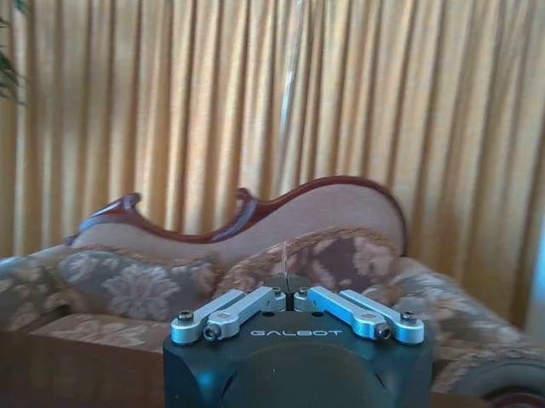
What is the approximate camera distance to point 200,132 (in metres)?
2.142

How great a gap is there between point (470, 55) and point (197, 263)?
2024mm

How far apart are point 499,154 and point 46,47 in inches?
117.88

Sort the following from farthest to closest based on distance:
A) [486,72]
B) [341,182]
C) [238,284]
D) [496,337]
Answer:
[486,72] > [341,182] > [238,284] > [496,337]

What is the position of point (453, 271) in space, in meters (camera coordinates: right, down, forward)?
(1.165, 0.414, 2.092)

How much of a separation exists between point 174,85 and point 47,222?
128.9 centimetres

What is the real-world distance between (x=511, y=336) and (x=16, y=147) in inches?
110.73

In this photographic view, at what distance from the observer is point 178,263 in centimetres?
147.0

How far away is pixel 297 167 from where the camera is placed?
2.139m

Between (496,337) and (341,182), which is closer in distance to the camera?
(496,337)

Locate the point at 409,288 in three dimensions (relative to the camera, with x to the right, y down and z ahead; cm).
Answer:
(51.5, 30.4, 122.0)

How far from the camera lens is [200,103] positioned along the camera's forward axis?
212.8cm

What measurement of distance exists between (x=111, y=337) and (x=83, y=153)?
4.927ft

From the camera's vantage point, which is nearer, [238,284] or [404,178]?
[238,284]

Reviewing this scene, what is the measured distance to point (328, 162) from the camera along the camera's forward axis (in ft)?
7.096

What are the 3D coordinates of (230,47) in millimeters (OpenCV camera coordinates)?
(-244, -1007, 2093)

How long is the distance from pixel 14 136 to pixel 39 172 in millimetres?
285

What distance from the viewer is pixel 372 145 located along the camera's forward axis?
6.983 feet

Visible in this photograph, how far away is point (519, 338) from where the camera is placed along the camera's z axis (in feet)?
2.623

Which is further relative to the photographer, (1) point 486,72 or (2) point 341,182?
(1) point 486,72

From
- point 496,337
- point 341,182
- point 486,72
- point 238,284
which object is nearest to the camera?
point 496,337

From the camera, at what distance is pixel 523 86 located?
2.017 meters

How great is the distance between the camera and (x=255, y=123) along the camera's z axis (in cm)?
210.3
